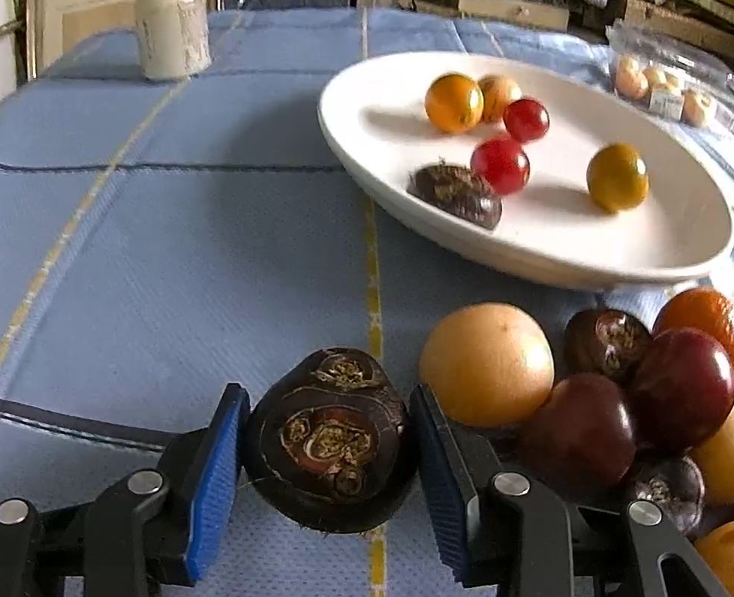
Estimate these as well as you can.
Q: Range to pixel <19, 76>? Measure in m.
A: roughly 1.034 m
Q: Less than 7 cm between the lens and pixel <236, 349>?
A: no
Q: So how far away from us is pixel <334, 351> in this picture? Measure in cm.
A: roughly 12.1 cm
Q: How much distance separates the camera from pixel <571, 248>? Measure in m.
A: roughly 0.211 m
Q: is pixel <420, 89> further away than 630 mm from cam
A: no
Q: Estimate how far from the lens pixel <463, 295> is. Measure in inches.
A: roughly 7.6 in
